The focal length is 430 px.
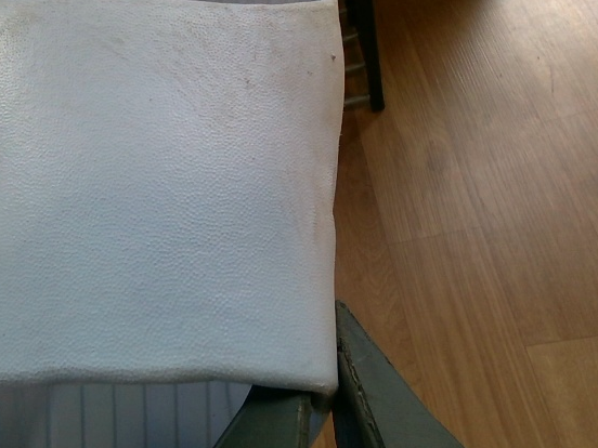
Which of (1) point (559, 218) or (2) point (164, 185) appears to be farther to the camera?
(1) point (559, 218)

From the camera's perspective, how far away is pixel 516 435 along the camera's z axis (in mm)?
451

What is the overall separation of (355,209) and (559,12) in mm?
417

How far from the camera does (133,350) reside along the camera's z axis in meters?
0.063

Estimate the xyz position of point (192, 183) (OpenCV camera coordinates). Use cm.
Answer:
(-1.8, -0.7, 7.4)

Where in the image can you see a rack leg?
(366, 42)

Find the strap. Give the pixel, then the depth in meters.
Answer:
(144, 183), 0.073 meters

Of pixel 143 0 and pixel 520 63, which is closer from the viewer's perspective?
pixel 143 0

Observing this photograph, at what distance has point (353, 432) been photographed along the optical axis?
0.235 feet

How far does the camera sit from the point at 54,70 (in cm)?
8.1

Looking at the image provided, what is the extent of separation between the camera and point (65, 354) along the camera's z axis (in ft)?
0.205

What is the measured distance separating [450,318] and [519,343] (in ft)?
0.245

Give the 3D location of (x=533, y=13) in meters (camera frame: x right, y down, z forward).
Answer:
(0.345, -0.310, 0.637)

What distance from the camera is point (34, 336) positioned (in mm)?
64

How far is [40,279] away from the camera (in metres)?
0.067

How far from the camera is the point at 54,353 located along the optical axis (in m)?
0.062

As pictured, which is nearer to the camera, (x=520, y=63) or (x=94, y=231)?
(x=94, y=231)

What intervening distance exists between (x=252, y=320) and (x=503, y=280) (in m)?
0.502

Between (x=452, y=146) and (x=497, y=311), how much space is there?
0.222 meters
